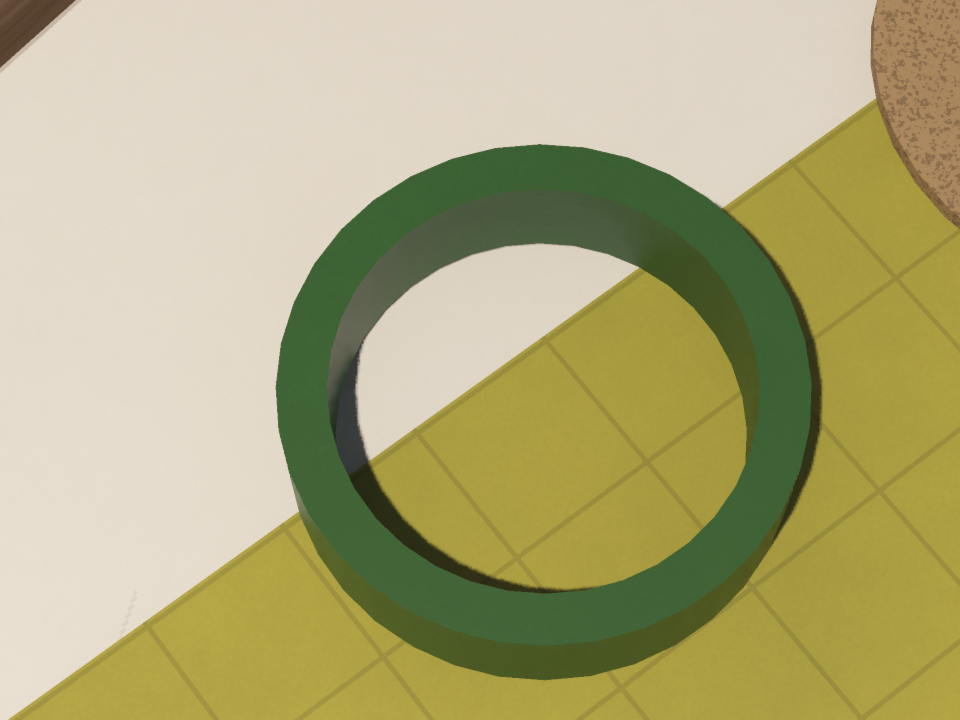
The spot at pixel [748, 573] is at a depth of 43 cm.
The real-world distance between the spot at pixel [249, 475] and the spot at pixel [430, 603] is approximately 5 cm.
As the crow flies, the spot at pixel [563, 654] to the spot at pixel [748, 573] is 4 cm.
